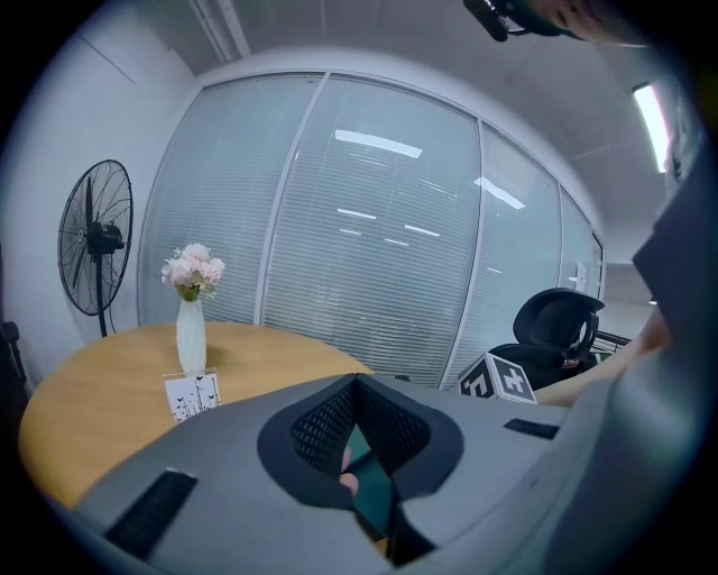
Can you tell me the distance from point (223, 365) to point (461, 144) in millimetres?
1602

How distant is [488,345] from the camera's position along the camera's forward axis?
0.919m

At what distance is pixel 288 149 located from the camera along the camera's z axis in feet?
2.314

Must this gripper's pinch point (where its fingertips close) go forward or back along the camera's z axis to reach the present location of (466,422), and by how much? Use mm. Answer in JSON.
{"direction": "back", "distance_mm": 66}

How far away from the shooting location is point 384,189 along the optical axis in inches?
30.72

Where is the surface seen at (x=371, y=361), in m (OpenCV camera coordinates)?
(0.067, 0.393, 0.856)

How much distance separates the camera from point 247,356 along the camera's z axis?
491 millimetres

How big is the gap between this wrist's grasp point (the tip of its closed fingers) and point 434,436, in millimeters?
71

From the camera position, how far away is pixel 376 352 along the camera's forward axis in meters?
0.853

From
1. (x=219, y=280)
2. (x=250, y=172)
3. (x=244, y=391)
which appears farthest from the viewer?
(x=250, y=172)

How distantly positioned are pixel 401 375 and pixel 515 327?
62.5 cm

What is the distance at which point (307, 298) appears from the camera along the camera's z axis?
79.8cm

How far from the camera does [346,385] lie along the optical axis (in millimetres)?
90

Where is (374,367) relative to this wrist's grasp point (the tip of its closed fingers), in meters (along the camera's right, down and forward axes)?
(0.072, 0.382, 0.751)

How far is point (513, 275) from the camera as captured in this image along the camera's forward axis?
2.930ft

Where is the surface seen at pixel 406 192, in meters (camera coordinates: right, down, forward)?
(0.244, -0.488, 0.791)

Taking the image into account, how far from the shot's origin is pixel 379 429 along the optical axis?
7.1 centimetres

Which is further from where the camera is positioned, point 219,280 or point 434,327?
point 434,327

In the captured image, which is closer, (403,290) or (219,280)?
(219,280)

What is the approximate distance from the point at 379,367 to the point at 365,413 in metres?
0.868

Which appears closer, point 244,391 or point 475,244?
point 244,391

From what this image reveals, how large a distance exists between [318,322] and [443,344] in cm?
71.0

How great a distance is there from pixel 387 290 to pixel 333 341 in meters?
0.375

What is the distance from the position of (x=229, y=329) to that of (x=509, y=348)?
97.2 cm

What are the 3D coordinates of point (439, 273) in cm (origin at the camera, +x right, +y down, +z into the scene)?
(42.2, -7.3, 84.5)

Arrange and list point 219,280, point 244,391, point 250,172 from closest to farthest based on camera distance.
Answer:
point 219,280 < point 244,391 < point 250,172

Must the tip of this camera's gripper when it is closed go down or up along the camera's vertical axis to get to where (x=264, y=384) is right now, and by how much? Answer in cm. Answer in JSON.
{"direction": "down", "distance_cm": 21.4}
